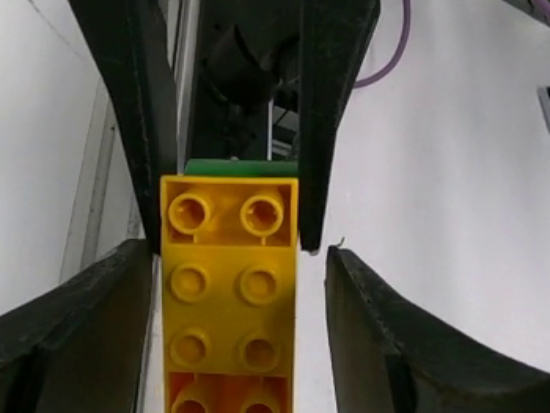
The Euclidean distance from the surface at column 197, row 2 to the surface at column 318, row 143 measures 0.456 meters.
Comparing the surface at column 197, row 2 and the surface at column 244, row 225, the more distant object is the surface at column 197, row 2.
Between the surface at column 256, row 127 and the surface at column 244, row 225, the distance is 0.390 meters.
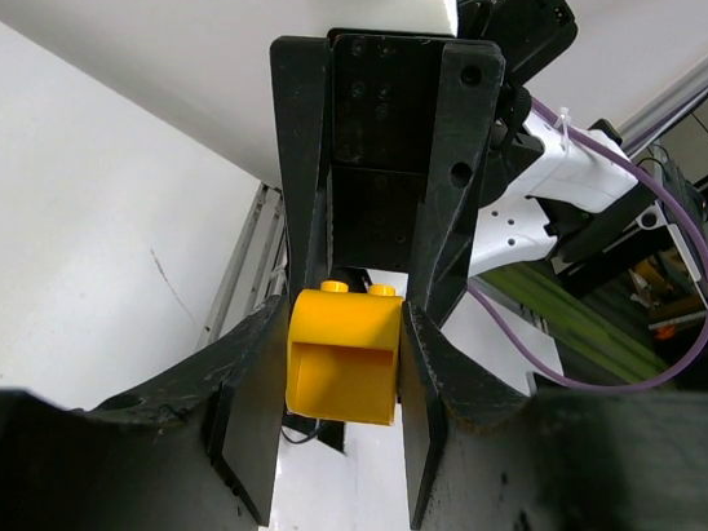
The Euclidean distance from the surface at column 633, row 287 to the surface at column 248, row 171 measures 4.445 meters.
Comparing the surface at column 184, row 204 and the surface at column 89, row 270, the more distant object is the surface at column 184, row 204.
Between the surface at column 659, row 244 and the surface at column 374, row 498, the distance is 3.260 meters.
